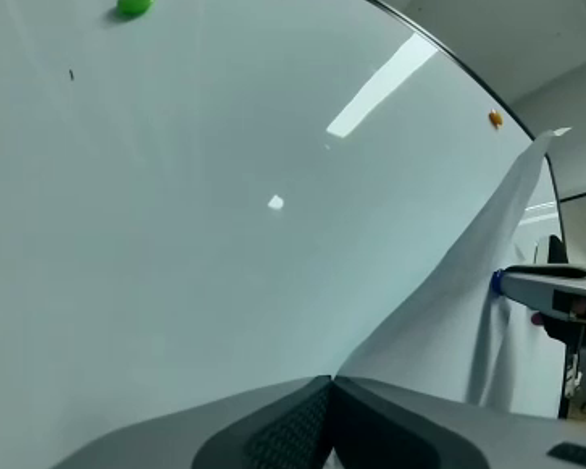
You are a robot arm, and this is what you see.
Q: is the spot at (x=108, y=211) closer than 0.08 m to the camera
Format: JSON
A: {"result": false}
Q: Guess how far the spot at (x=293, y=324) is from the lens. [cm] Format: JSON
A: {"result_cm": 13.2}
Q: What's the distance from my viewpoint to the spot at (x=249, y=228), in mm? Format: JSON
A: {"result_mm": 137}
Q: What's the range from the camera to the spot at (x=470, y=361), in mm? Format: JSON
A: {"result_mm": 170}
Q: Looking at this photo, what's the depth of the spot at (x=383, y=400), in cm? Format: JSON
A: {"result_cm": 7.2}
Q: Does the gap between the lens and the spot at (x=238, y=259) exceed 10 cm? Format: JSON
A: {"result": true}
